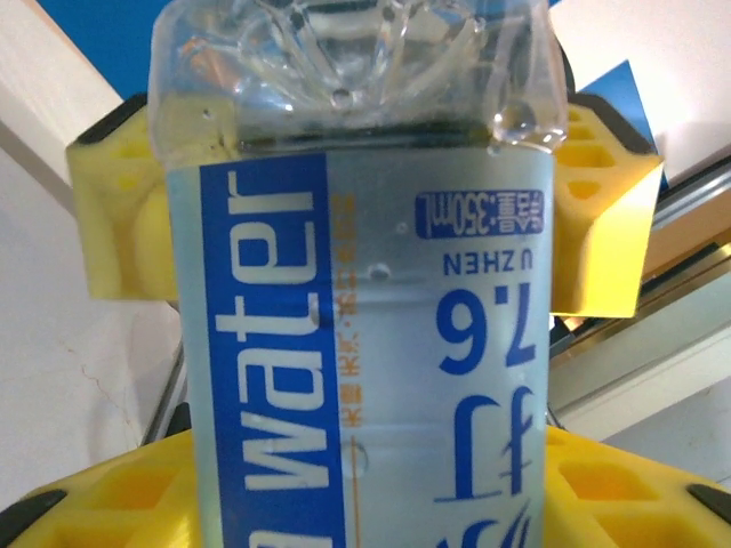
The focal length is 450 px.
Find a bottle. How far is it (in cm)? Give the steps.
Location: (354, 148)
Edge pixels: (177, 274), (549, 274)
Apparent size = 549 - 177 = 372 px
Actual size ≈ 4.9 cm
Depth = focal length * actual size / apparent size = 450 * 4.9 / 372 = 5.9 cm
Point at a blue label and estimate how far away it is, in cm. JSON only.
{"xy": [265, 206], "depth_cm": 5.5}
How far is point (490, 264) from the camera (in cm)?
5.5
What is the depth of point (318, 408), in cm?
5.6
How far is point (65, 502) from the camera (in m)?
0.061
